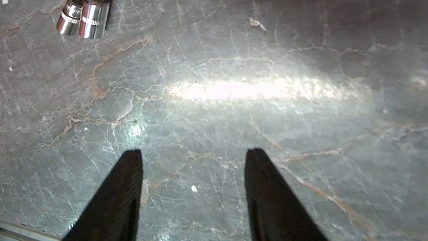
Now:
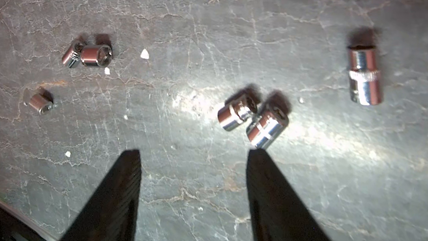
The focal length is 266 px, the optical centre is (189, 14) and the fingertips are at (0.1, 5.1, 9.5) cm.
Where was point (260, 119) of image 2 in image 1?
[82, 10]
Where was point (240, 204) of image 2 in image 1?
[109, 108]
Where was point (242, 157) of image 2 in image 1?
[97, 61]
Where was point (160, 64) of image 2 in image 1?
[17, 3]
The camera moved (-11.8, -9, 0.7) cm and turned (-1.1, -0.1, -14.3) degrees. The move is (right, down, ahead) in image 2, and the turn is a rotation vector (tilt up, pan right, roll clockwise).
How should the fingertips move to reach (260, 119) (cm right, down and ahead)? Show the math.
Match in image 1: (82, 10)
Lens distortion: small
With the camera's turn undone = (82, 10) rotated by (1.1, 0.1, 14.3) degrees = (87, -21)
Disparity in x = 87 − 260 = -173 px
Pixels from centre = 87 − 189 = -102 px
Depth = (focal length × move right − pixels from centre × move ahead) / disparity = (266 × (-11.8) − (-102) × 0.7) / (-173) = (-3138.8 − (-71.4)) / (-173) = -3067.4 / (-173) = 17.7 cm
Right of the camera ≈ 4.8 cm
Down from the camera ≈ 6.5 cm
Offset = (right, down, depth) − fingertips = (4.8, 6.5, 17.7) − (0.1, 5.1, 9.5) = (4.7, 1.4, 8.2) cm
Between the fingers? no
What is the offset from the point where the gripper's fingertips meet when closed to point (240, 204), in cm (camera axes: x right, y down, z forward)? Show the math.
Match in image 1: (109, 108)
Lens distortion: small
With the camera's turn undone = (109, 108) rotated by (1.1, 0.1, 14.3) degrees = (90, 80)
Disparity in x = 90 − 240 = -150 px
Pixels from centre = 90 − 189 = -99 px
Depth = (focal length × move right − pixels from centre × move ahead) / disparity = (266 × (-11.8) − (-99) × 0.7) / (-150) = (-3138.8 − (-69.3)) / (-150) = -3069.5 / (-150) = 20.5 cm
Right of the camera ≈ 3.9 cm
Down from the camera ≈ 13.7 cm
Offset = (right, down, depth) − fingertips = (3.9, 13.7, 20.5) − (0.1, 5.1, 9.5) = (3.8, 8.6, 11.0) cm
Between the fingers? no
